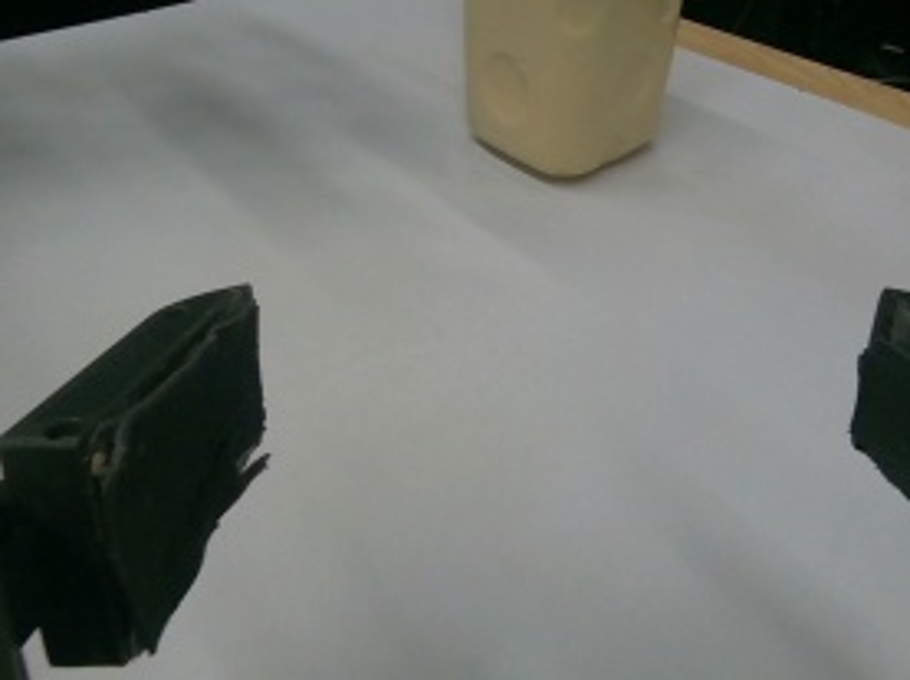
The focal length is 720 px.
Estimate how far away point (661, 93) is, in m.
0.348
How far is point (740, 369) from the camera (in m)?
0.252
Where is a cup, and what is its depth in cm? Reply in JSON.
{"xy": [576, 31], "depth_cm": 29.6}
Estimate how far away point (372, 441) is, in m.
0.227
